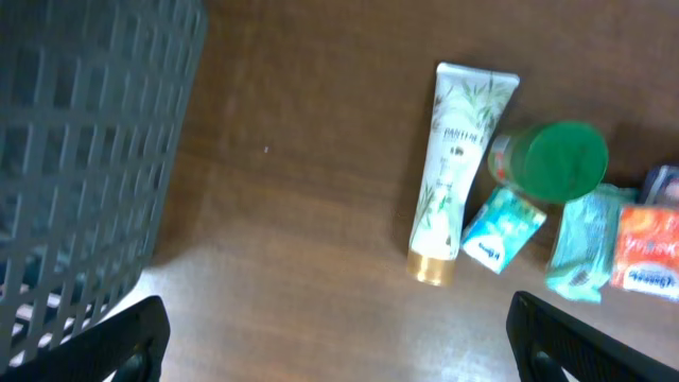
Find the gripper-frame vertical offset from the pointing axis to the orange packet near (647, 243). Down: 100 mm.
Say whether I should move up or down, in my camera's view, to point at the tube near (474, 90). Up.
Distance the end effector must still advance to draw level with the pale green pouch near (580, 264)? 199 mm.
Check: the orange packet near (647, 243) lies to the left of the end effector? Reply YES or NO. NO.
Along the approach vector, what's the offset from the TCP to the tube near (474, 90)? 266 mm.
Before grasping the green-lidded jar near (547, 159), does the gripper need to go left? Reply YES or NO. NO.
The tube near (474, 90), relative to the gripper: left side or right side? Right.
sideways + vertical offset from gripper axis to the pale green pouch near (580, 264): Right: 235 mm and down: 139 mm.
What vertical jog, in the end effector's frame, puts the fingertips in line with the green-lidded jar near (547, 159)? Down: 26 mm.
